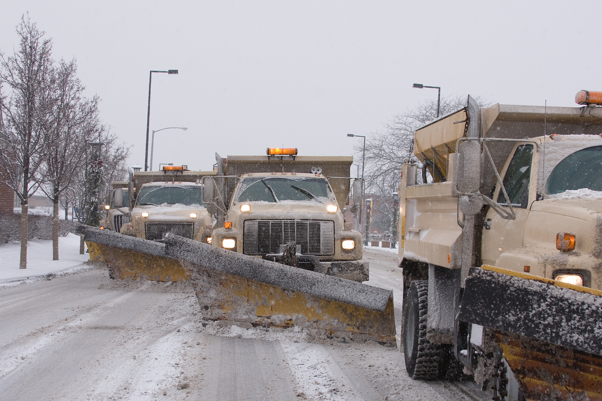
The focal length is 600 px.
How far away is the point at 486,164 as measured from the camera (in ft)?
15.9

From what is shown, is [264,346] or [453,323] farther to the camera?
[264,346]

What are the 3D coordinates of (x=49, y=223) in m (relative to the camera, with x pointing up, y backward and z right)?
(-1.19, -31.74, -13.16)

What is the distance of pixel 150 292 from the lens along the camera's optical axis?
1156 centimetres

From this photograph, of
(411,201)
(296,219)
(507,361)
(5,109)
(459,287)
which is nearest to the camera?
(507,361)

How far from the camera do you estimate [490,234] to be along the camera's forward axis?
4535 millimetres

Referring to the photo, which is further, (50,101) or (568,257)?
(50,101)

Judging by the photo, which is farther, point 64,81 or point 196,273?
point 64,81

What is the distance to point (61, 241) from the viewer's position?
106 ft

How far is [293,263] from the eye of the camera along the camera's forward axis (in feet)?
28.1

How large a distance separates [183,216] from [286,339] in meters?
6.61

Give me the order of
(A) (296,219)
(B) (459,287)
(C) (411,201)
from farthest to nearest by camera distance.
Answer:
(A) (296,219), (C) (411,201), (B) (459,287)

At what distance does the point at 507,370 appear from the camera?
3.60 metres

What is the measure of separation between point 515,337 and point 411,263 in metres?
3.63

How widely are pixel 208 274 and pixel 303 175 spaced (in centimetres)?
410

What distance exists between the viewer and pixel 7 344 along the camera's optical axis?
659 cm

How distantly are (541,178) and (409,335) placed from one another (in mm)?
2207

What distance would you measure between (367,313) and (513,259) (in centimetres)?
315

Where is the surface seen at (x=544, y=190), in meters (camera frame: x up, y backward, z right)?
(0.07, -4.05, 1.65)

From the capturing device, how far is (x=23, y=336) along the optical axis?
706 centimetres

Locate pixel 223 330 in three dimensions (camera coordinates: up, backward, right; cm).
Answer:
(-162, -746, -96)

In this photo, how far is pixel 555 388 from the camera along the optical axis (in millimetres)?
2787

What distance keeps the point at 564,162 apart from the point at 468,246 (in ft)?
3.03
